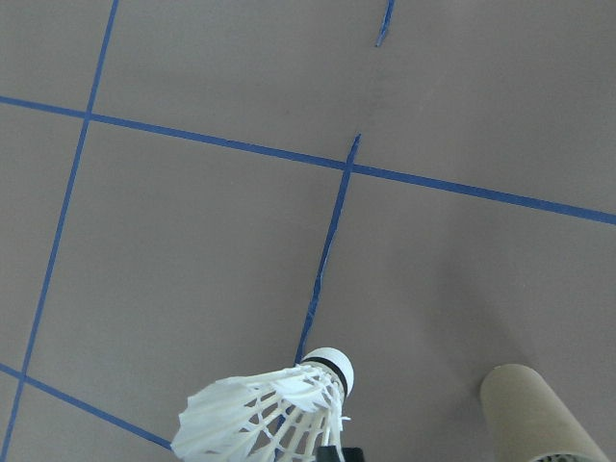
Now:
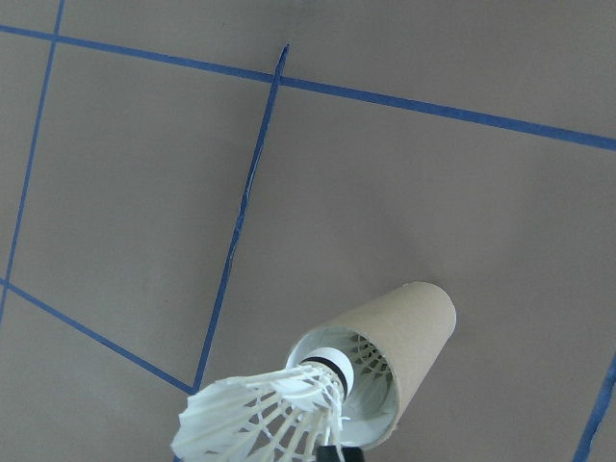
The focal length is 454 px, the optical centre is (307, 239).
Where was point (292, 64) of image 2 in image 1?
[365, 152]
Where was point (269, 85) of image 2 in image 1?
[340, 172]
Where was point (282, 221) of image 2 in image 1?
[361, 306]
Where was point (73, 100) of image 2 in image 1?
[111, 180]
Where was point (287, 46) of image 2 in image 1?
[359, 136]
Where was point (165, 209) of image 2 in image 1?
[224, 294]
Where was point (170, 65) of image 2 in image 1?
[228, 149]
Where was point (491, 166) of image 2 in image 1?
[575, 254]
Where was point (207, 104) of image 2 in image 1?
[271, 188]
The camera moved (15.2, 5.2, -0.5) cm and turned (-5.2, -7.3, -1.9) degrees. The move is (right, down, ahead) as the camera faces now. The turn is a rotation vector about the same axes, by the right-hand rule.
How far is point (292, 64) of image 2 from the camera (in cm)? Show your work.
Same point in image 1: (365, 152)
Lens distortion: small
Corrected for the turn = (365, 152) rotated by (5.2, 7.3, 1.9) degrees = (431, 109)
Disparity in x = 431 - 292 = 139 px
Pixels from centre = 431 - 307 = 124 px
Depth = (focal length * move right - pixels from centre * move ahead) / disparity = (454 * 15.2 - 124 * (-0.5)) / 139 = (6900.8 - (-62)) / 139 = 6962.8 / 139 = 50.1 cm
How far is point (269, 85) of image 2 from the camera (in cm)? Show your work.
Same point in image 1: (340, 172)
Lens distortion: small
Corrected for the turn = (340, 172) rotated by (5.2, 7.3, 1.9) degrees = (403, 130)
Disparity in x = 403 - 269 = 134 px
Pixels from centre = 403 - 307 = 96 px
Depth = (focal length * move right - pixels from centre * move ahead) / disparity = (454 * 15.2 - 96 * (-0.5)) / 134 = (6900.8 - (-48)) / 134 = 6948.8 / 134 = 51.9 cm
